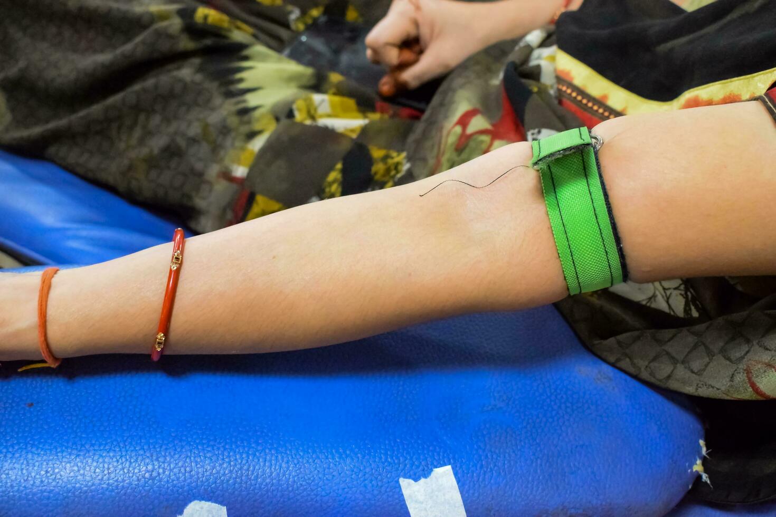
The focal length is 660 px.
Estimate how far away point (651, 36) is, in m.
0.397
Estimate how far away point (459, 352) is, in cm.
38.0
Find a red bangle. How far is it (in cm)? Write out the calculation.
Location: (169, 295)
Edges: (157, 360), (181, 229)
Apparent span = √((181 - 157)² + (360 - 229)²) = 133 px
Physical span ≈ 6.6 cm
Distance = focal length × physical span / apparent span = 660 × 6.6 / 133 = 32.8 cm
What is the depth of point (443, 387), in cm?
36.8
